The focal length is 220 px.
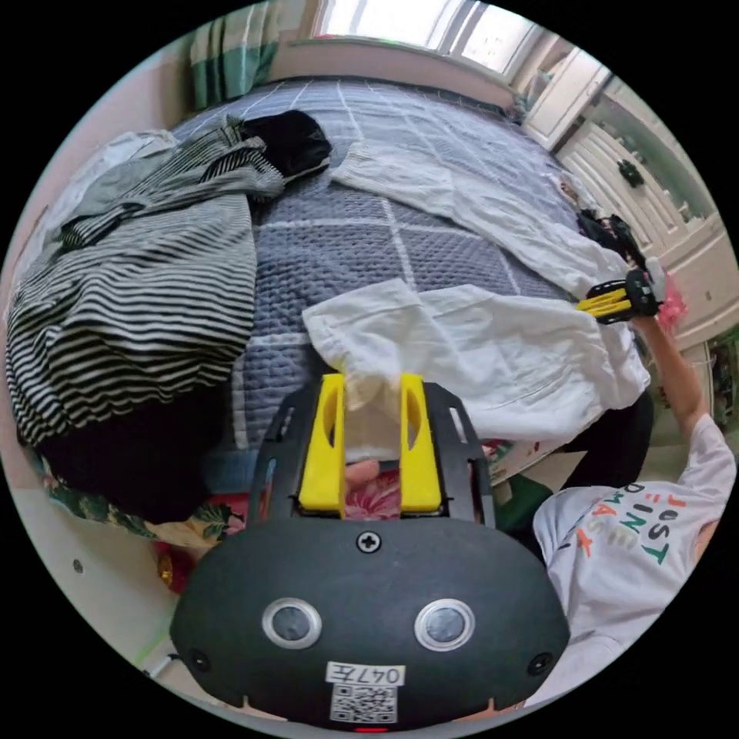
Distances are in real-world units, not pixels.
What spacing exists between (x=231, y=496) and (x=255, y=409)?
0.083m

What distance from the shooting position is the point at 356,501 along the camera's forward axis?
0.176 metres

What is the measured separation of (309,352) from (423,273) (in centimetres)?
15.7

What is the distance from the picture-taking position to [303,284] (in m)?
0.199

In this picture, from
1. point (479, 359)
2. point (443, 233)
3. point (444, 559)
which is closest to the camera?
point (444, 559)

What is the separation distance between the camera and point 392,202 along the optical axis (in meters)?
0.258

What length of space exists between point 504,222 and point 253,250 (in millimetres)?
433

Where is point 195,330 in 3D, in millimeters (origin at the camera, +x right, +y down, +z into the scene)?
(-97, -24, 94)

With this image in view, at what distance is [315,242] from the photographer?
0.220 meters

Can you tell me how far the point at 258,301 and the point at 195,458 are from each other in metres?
0.157

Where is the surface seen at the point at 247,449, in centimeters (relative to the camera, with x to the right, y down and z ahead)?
(-10.3, 6.2, 15.6)

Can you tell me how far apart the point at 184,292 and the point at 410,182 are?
0.376 metres

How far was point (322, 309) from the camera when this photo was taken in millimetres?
187

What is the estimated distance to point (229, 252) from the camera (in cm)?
12.9

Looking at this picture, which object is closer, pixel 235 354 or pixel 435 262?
pixel 235 354

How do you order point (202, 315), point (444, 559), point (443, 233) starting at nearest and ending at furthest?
point (444, 559) → point (202, 315) → point (443, 233)

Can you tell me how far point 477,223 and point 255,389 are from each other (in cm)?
39.6

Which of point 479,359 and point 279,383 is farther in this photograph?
point 479,359

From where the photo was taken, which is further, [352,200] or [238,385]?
[352,200]

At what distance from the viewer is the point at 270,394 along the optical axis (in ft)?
0.555

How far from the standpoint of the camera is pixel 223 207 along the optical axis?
140mm

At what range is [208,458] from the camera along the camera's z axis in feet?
0.480

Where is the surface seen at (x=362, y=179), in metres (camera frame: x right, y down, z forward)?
(-0.015, -0.300, 0.253)
